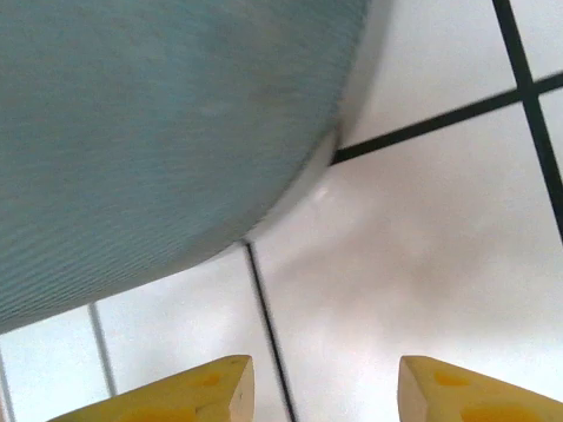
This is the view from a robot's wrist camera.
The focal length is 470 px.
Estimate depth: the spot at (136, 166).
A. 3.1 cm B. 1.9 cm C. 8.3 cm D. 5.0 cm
C
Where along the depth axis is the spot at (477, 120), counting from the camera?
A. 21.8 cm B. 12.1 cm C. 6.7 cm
B
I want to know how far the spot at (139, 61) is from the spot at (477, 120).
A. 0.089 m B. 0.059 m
A
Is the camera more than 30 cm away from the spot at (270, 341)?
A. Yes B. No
B
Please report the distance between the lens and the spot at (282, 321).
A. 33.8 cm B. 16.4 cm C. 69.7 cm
B
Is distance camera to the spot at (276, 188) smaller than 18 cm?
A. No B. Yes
B
